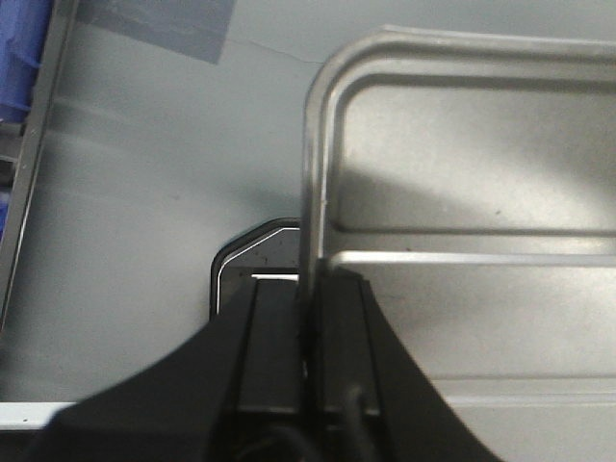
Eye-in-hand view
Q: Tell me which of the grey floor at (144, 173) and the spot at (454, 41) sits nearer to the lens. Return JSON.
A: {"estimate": "spot at (454, 41)"}
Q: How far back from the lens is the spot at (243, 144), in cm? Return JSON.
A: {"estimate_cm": 94.7}
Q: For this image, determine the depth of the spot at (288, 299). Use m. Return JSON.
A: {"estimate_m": 0.116}
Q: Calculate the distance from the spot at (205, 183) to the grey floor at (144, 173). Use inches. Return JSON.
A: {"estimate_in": 5.2}
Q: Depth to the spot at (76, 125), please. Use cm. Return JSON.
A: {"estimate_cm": 100.1}
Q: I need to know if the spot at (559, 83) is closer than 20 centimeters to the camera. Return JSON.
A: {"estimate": true}
